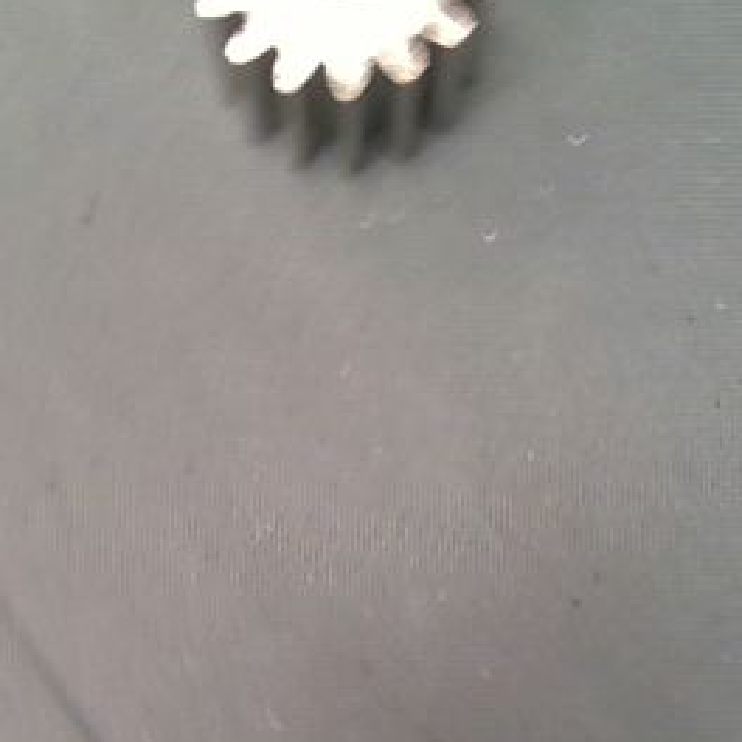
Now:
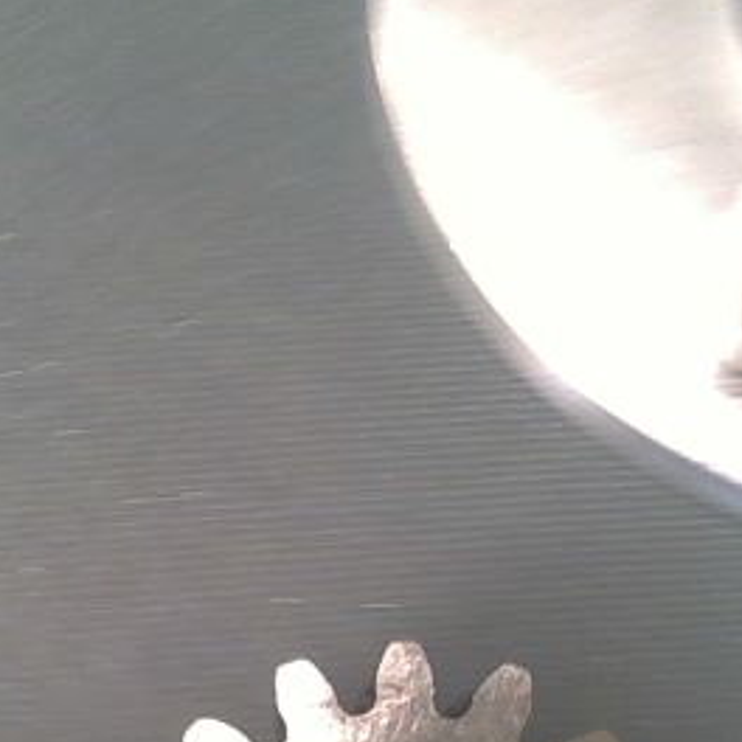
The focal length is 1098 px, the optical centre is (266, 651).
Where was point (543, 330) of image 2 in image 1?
out of view
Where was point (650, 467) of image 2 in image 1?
out of view
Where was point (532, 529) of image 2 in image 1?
out of view
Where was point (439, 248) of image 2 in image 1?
out of view
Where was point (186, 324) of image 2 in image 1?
out of view
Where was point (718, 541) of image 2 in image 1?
out of view
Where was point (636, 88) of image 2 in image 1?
out of view
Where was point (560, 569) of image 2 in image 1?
out of view
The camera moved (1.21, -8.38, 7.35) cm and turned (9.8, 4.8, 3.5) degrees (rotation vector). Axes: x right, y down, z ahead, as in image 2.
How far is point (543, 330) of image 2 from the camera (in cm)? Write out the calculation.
Same point in image 1: out of view, so can't triangulate
Depth by eye ≈ 11.9 cm
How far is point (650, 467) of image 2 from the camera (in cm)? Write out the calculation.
Same point in image 1: out of view, so can't triangulate
Depth by eye ≈ 12.2 cm
